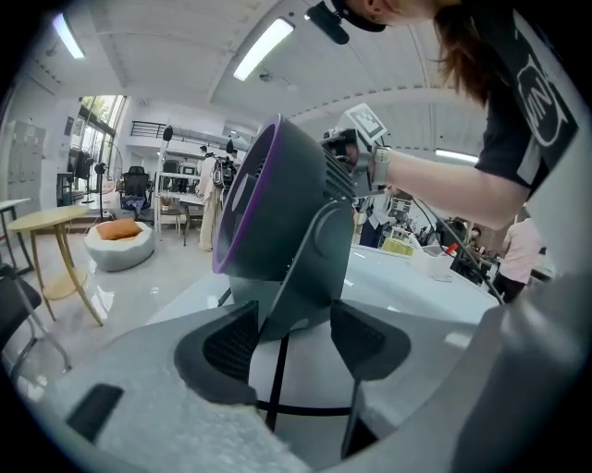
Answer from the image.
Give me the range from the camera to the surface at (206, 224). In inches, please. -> About 64.0 inches
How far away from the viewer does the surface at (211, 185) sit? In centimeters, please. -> About 150.2 centimeters
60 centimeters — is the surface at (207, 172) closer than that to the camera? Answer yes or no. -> No
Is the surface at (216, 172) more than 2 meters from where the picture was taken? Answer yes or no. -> No
